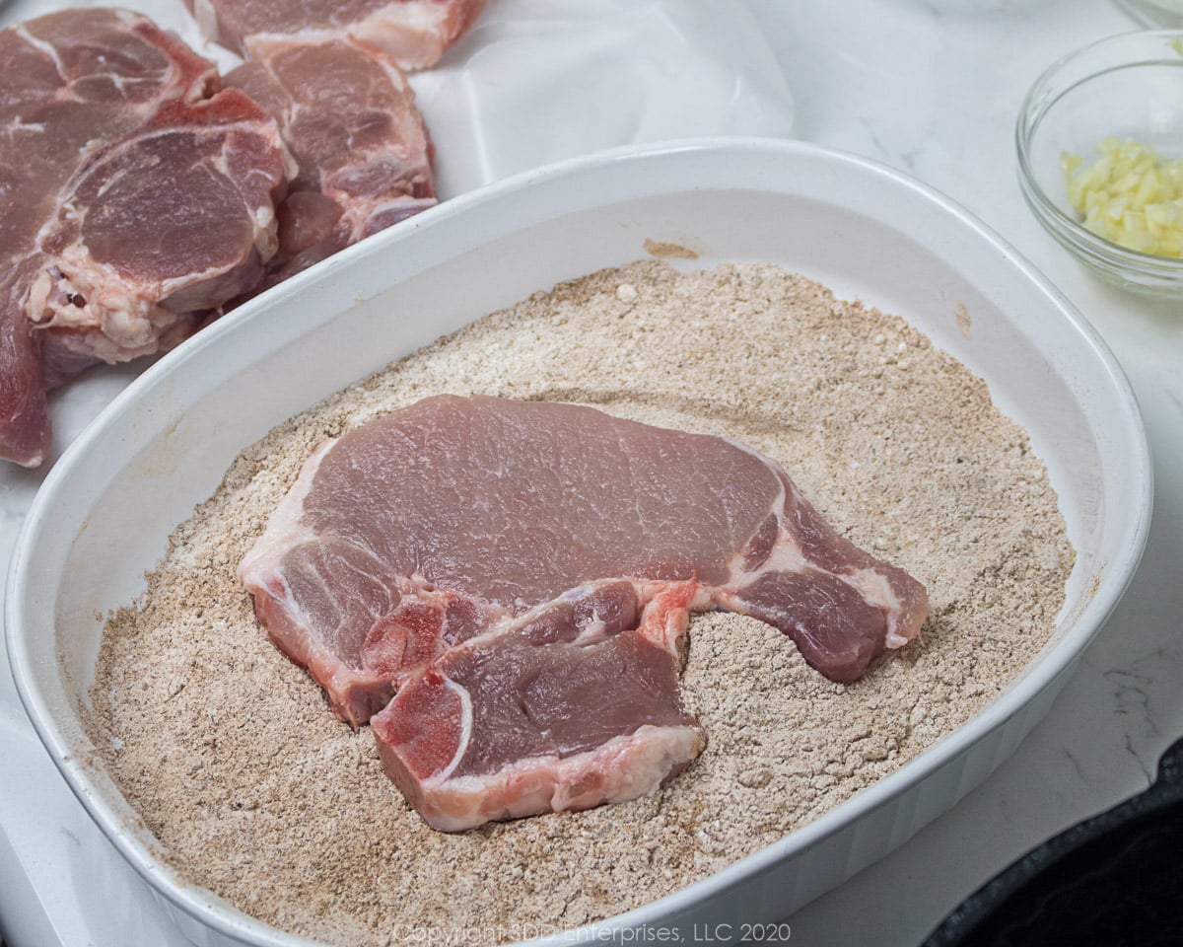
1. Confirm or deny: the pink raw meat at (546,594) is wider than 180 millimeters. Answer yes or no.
No
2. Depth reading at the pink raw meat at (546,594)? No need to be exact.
481 millimeters
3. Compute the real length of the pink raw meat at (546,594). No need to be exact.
170 millimeters
